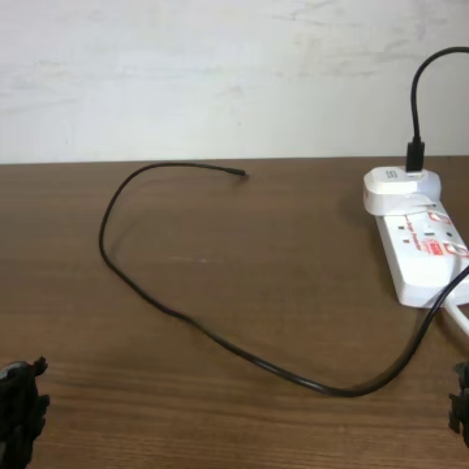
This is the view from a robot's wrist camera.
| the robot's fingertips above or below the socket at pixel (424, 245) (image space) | Below |
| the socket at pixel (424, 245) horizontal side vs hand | Right |
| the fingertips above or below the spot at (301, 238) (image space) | Below |
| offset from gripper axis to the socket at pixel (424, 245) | Right 6.0 inches and down 3.5 inches |
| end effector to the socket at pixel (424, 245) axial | 10.0 inches |
